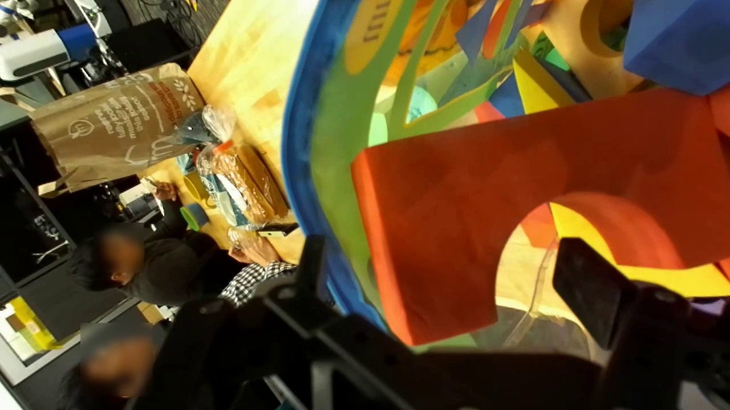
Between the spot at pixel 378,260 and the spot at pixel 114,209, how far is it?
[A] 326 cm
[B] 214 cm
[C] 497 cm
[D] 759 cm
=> A
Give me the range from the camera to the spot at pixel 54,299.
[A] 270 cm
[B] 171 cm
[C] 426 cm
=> A
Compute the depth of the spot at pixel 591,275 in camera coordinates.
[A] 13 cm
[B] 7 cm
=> A
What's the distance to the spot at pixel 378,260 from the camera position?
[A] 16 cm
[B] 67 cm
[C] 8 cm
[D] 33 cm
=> A
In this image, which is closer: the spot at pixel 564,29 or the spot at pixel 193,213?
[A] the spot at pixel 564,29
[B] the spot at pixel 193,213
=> A
